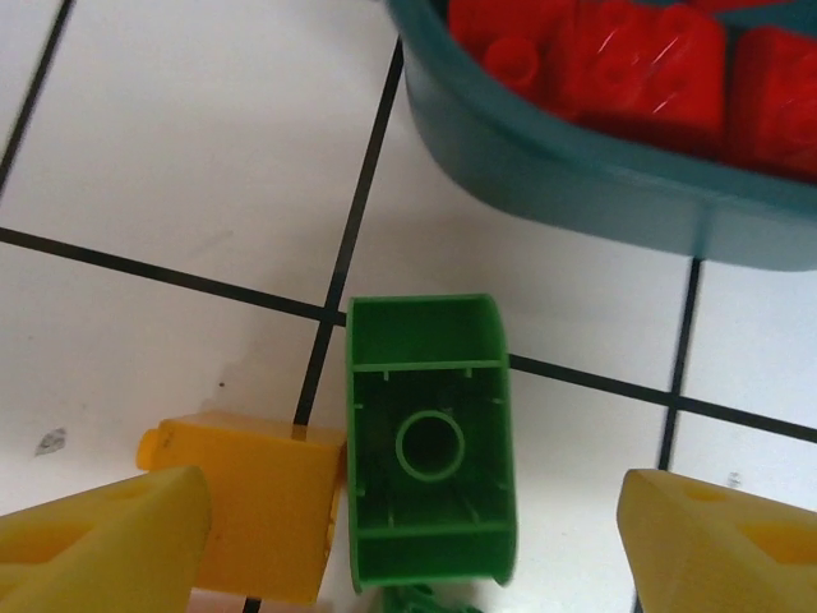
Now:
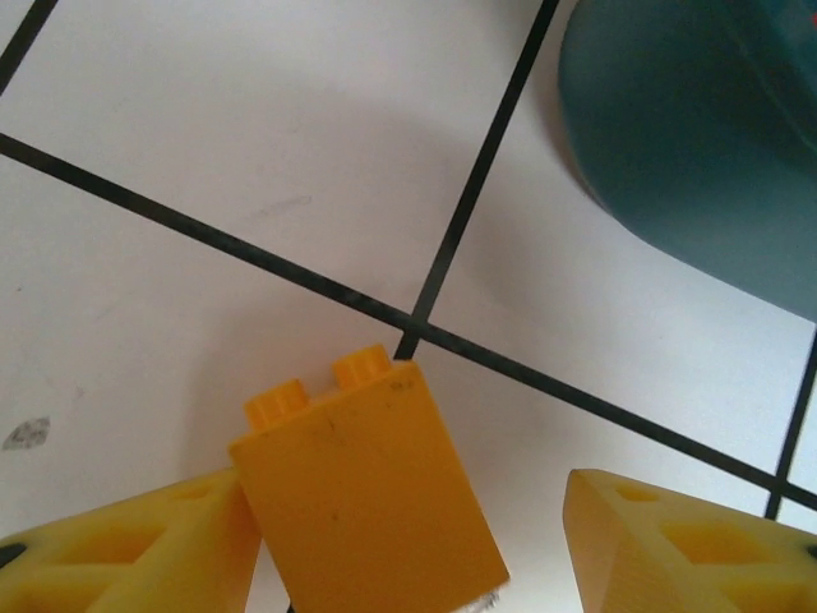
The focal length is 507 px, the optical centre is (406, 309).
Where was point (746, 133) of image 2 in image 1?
[477, 124]
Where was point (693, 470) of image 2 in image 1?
[590, 398]
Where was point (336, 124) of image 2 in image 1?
[244, 170]
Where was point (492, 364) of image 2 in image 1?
hidden
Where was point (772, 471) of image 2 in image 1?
[667, 389]
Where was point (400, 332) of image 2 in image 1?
[317, 322]
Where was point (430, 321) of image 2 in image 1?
[340, 310]
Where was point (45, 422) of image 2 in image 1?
[62, 431]
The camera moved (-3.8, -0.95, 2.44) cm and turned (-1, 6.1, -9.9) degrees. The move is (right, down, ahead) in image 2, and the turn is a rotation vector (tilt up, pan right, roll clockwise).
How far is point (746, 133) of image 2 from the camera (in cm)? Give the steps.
Same point in image 1: (477, 124)
Lens distortion: small
Without the rotation = (477, 124) rotated by (1, -6.1, 9.9) degrees = (454, 127)
Disparity in x = 454 - 746 = -292 px
Pixels from centre = 454 - 406 = 48 px
Depth = (focal length · move right - pixels from centre · move ahead) / disparity = (507 · (-3.8) - 48 · 2.44) / (-292) = (-1926.6 - 117.12) / (-292) = -2043.72 / (-292) = 7.0 cm
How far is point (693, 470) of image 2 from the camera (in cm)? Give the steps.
Same point in image 1: (590, 398)
Lens distortion: small
Without the rotation = (590, 398) rotated by (1, -6.1, 9.9) degrees = (514, 411)
Disparity in x = 514 - 693 = -179 px
Pixels from centre = 514 - 406 = 108 px
Depth = (focal length · move right - pixels from centre · move ahead) / disparity = (507 · (-3.8) - 108 · 2.44) / (-179) = (-1926.6 - 263.52) / (-179) = -2190.12 / (-179) = 12.2 cm
